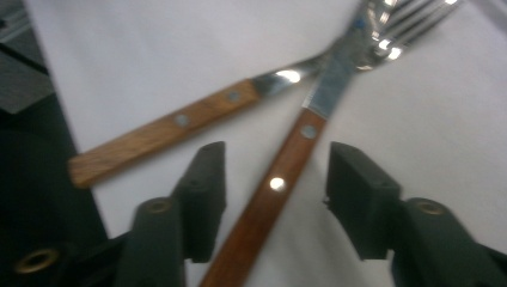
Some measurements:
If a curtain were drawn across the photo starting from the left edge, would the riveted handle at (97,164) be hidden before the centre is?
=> yes
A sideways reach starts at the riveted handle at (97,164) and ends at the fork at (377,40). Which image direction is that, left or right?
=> right
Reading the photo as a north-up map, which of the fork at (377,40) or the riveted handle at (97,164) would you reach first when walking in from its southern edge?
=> the riveted handle
